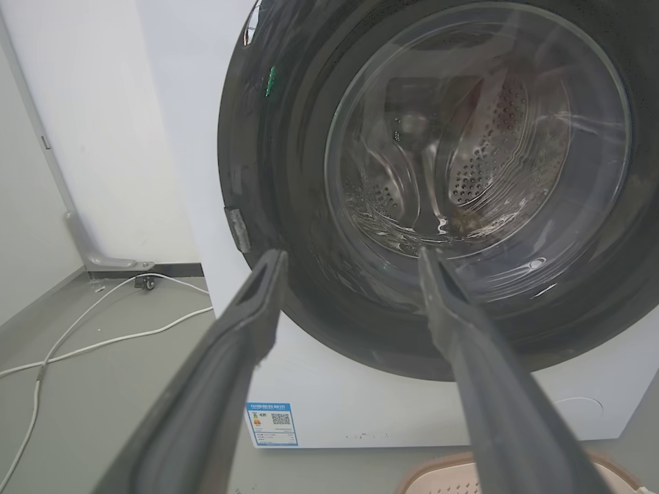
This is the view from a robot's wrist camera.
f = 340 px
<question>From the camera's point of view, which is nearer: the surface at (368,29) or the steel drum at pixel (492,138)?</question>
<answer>the surface at (368,29)</answer>
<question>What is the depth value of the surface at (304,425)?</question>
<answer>53.4 cm</answer>
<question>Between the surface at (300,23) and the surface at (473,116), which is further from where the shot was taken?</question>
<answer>the surface at (473,116)</answer>
